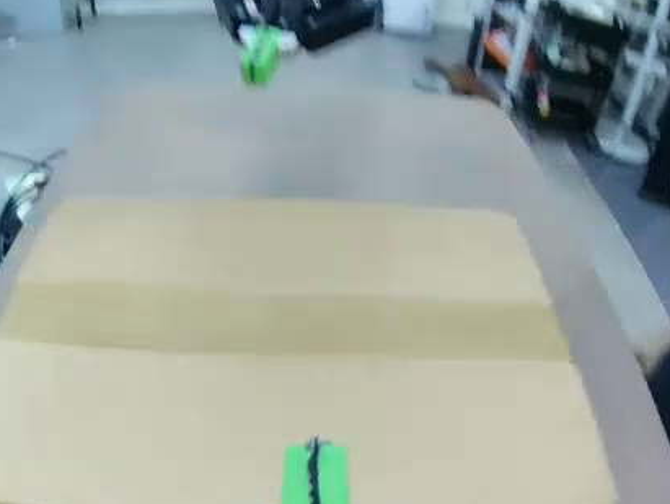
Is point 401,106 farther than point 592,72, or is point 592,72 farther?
point 592,72

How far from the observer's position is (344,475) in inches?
5.47

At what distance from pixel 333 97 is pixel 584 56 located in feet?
7.32

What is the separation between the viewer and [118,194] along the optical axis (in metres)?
0.59

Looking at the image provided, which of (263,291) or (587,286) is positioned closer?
(263,291)

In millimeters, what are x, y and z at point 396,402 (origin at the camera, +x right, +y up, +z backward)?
(33, -79, -300)

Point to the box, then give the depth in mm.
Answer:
(282, 369), 308 mm

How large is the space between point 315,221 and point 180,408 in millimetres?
182

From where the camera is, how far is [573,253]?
0.60 meters

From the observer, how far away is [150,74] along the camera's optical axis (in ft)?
9.55

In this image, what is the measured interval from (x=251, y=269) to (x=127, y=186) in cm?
30.1

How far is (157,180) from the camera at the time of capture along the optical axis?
61.8 cm

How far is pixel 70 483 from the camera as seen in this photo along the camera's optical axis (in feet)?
0.79

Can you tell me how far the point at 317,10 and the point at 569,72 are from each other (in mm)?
2530

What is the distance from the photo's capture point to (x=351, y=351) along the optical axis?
1.062 feet

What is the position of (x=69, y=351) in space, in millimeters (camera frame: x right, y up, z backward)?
(-149, -54, -300)

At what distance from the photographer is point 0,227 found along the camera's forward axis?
69.8 cm

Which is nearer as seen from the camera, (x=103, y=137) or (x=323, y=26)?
(x=323, y=26)
